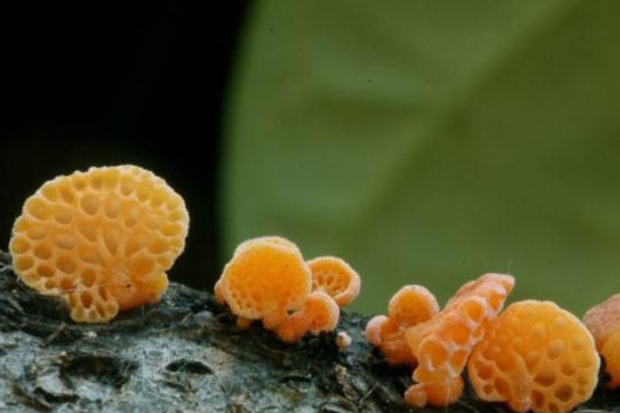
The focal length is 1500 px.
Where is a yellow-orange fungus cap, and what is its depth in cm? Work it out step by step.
Location: (100, 241)
Opposite edges: (13, 261), (187, 218)
Size in the image = sqrt((187 - 13)**2 + (261 - 218)**2) = 179 px
Physical size ~ 1.0 cm
Depth = focal length * physical size / size in the image = 1500 * 1.0 / 179 = 8.4 cm
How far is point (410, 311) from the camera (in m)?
0.09
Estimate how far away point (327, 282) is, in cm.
9.2
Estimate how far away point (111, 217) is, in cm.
8.4
